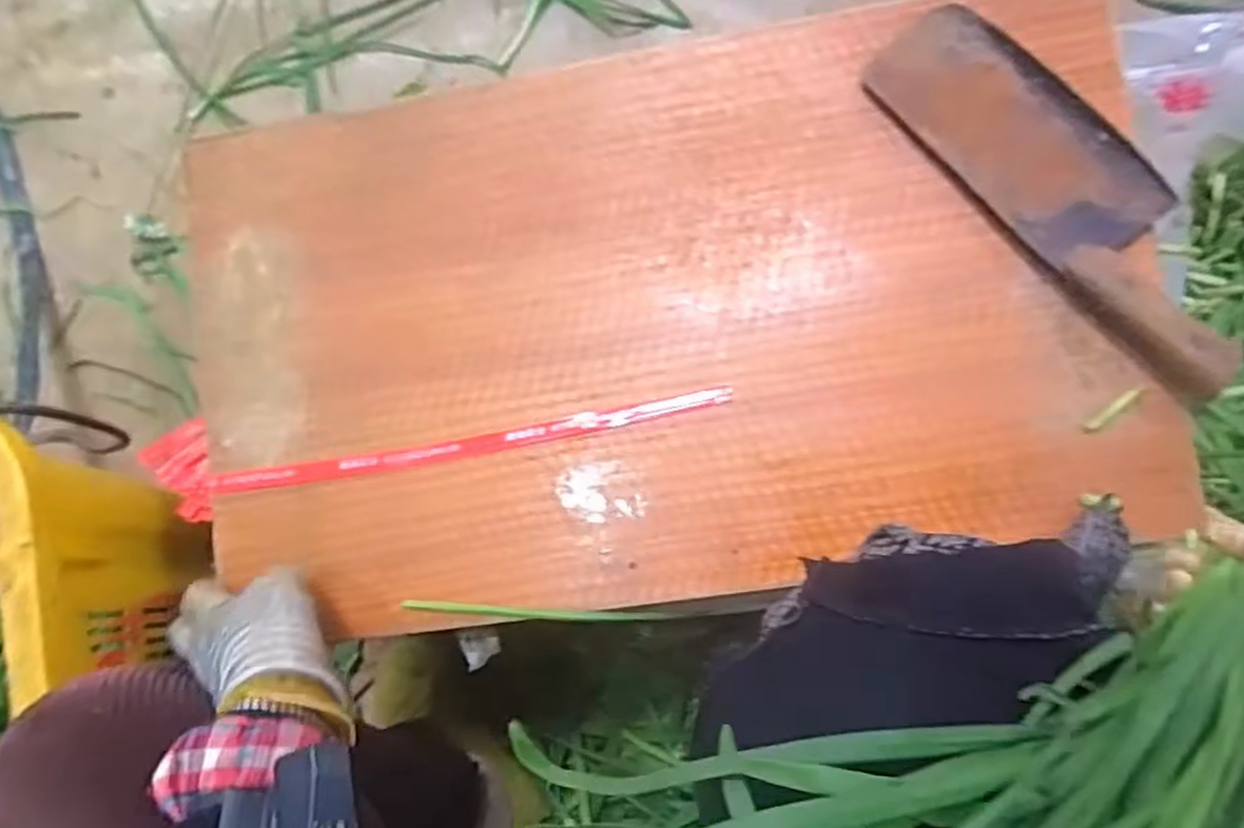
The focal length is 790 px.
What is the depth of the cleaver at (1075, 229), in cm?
46.0
